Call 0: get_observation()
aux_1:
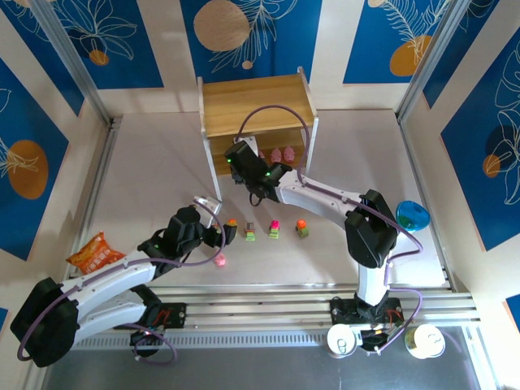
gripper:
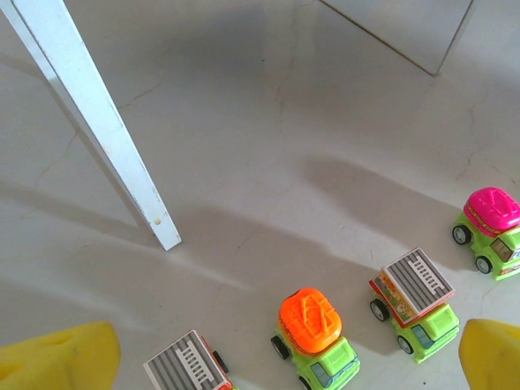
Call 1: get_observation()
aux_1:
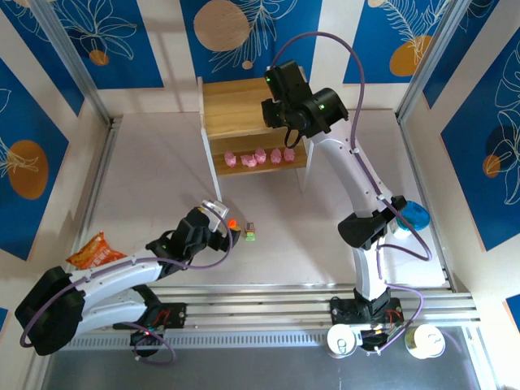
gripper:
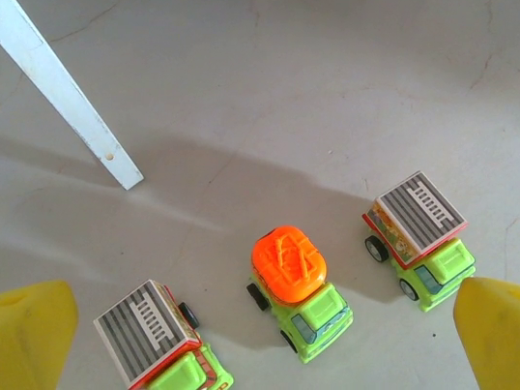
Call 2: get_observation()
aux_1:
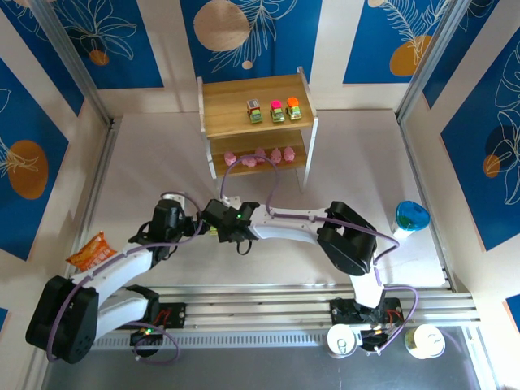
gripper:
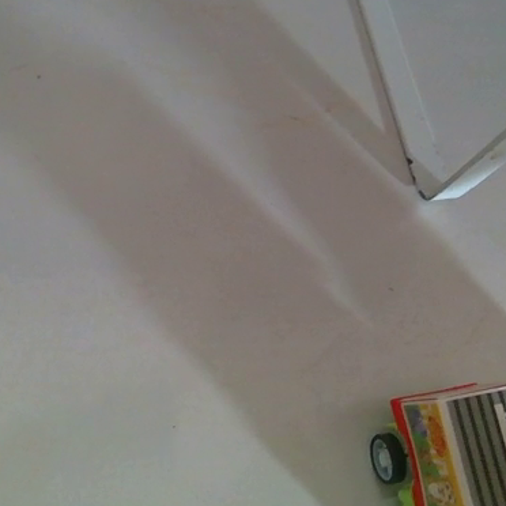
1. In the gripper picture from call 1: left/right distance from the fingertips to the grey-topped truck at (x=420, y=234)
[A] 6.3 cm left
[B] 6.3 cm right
B
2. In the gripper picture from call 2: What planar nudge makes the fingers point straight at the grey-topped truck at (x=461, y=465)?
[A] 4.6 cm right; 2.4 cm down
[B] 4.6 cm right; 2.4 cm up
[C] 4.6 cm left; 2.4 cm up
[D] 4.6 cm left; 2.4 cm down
A
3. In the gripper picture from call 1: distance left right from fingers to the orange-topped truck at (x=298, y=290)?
1.4 cm right
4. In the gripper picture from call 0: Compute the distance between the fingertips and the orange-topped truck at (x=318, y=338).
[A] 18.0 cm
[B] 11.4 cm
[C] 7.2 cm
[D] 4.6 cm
C
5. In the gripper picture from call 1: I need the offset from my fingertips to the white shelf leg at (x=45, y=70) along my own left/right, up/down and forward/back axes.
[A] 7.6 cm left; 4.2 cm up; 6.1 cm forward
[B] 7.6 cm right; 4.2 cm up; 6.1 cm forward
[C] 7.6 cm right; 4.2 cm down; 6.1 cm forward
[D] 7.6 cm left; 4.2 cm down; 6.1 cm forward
A
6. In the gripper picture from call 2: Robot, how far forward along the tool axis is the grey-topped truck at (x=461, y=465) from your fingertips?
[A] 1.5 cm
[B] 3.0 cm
A
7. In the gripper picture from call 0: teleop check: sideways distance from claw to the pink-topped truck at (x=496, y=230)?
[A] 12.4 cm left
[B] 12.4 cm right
B
